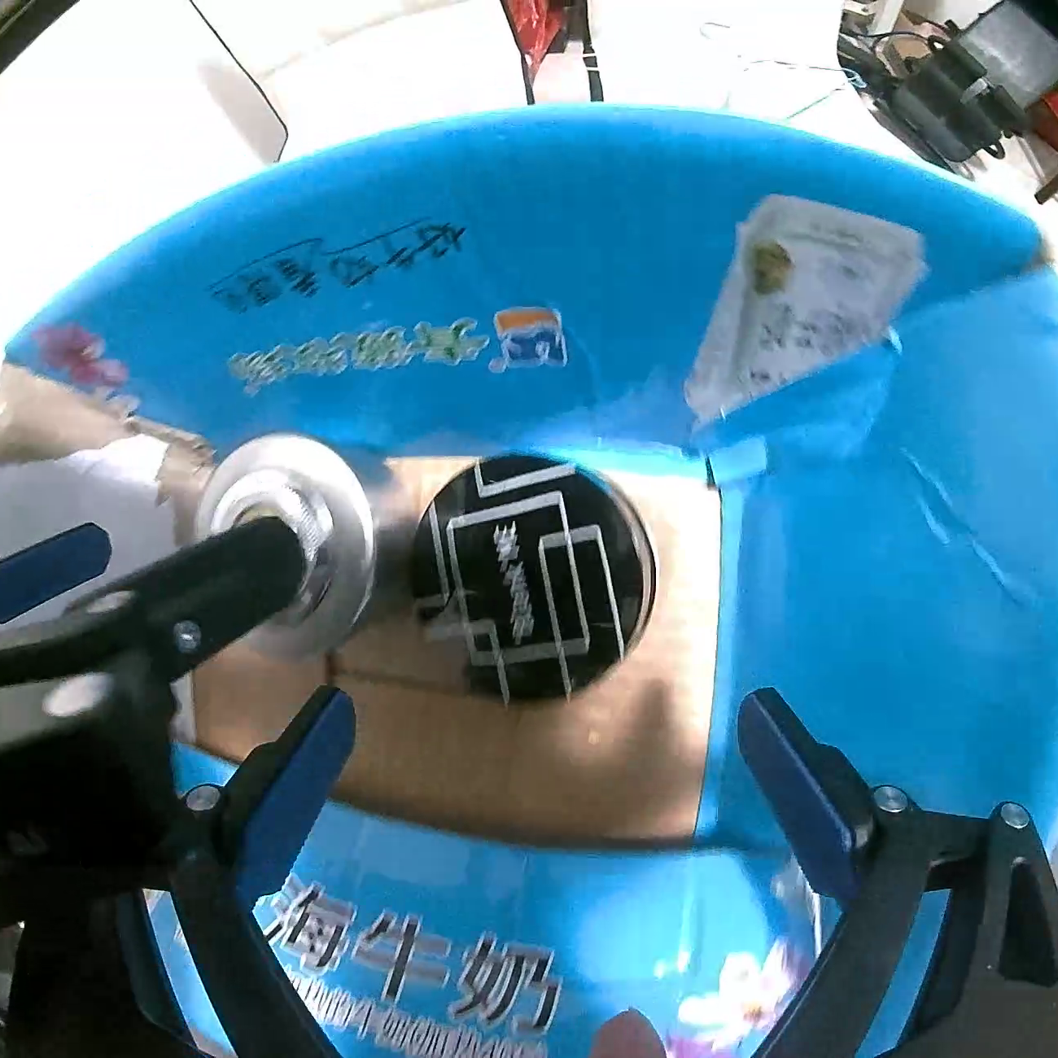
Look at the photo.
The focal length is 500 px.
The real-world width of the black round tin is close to 7.1 cm.
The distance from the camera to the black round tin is 15.8 cm.
